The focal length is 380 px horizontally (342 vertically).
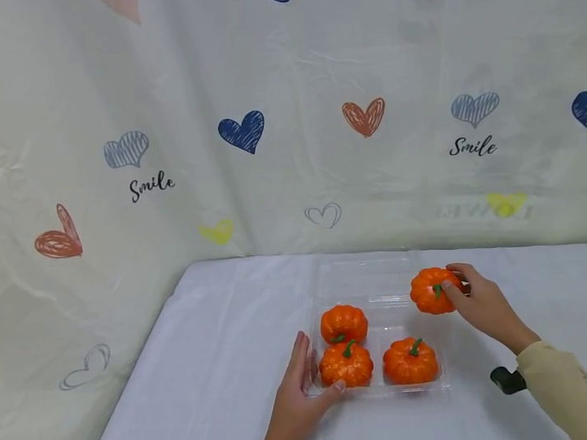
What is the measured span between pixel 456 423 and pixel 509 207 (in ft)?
1.56

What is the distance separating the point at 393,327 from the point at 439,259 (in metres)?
0.21

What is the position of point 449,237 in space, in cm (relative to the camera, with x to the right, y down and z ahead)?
(36.1, 4.6, 83.9)

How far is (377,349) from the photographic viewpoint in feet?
2.09

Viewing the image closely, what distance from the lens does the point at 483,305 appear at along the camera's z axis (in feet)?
1.63

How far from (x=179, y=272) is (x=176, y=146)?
1.081ft

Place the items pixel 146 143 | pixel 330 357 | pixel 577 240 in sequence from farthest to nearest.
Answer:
pixel 577 240
pixel 146 143
pixel 330 357

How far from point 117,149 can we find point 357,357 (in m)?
0.52

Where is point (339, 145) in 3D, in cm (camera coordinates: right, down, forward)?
(8.8, -15.5, 70.9)

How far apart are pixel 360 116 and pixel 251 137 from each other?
196 millimetres

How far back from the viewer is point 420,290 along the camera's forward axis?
58.2cm

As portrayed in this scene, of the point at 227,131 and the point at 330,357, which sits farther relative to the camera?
the point at 227,131

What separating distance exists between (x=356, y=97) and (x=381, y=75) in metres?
0.06

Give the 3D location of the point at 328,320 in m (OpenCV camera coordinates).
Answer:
(0.060, 0.184, 0.631)

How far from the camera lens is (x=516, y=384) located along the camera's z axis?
461 mm

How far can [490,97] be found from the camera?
60.4 centimetres

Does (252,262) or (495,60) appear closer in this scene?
(495,60)

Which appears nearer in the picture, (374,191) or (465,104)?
(465,104)

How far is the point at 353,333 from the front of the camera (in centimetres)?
61.8

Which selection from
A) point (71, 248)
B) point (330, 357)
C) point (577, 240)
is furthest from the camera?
point (577, 240)

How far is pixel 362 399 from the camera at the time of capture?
58.3 cm

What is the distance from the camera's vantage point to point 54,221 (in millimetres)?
509

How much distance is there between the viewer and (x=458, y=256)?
0.78 m
